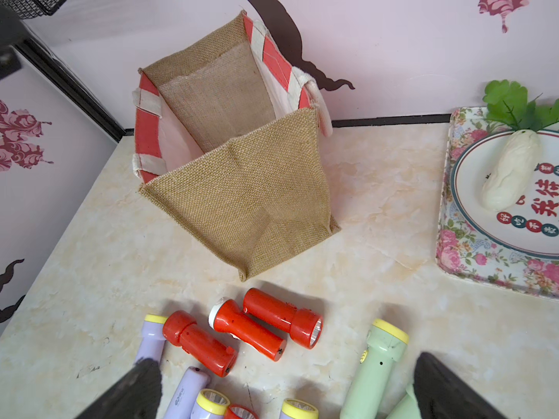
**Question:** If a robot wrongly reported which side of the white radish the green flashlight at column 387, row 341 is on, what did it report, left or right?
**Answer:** Right

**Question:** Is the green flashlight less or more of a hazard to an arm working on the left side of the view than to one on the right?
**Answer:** Less

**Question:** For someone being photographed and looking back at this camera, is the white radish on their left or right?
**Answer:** Left

